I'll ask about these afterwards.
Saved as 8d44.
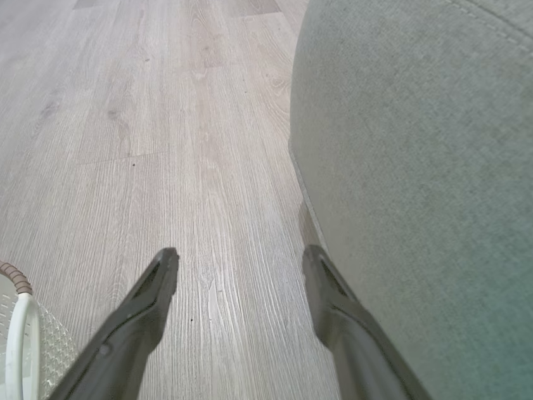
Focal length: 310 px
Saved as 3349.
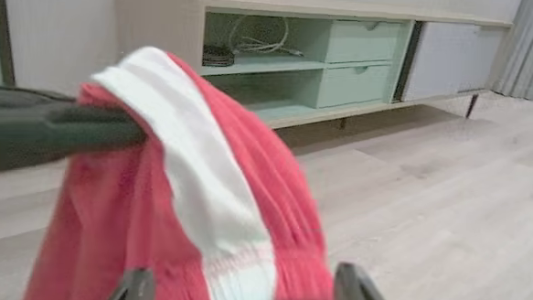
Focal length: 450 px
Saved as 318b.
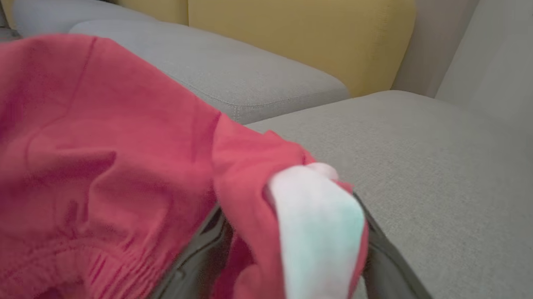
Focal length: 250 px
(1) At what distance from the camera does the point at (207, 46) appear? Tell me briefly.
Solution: Around 31.8 inches.
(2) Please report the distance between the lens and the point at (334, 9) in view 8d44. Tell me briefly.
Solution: 10.5 inches.
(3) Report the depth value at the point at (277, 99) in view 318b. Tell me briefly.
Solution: 23.1 inches or so.
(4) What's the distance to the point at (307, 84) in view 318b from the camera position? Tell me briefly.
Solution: Roughly 25.9 inches.
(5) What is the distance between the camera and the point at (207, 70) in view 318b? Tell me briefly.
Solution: Depth: 25.6 inches.
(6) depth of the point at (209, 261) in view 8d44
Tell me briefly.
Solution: 18.1 inches from the camera.
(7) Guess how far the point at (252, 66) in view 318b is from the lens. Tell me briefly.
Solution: Roughly 27.6 inches from the viewpoint.
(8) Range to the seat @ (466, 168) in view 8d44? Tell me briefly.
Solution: The camera is 5.9 inches from the seat @ (466, 168) in view 8d44.
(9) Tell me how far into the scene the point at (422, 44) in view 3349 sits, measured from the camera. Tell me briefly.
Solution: It's roughly 79.0 inches from the lens.
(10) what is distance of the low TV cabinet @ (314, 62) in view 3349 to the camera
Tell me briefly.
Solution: Approximately 65.1 inches.
